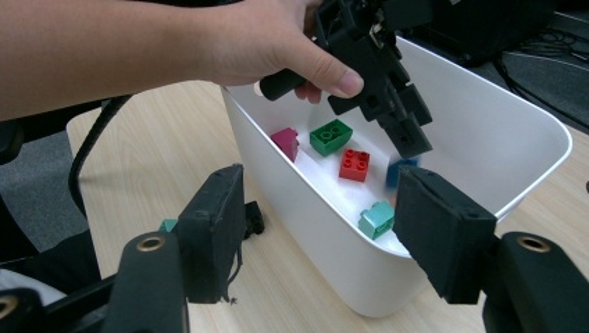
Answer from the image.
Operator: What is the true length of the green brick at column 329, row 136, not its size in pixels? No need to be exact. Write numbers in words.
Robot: Fifty-six millimetres
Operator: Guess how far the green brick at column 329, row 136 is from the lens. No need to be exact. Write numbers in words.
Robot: Three hundred eighty-eight millimetres
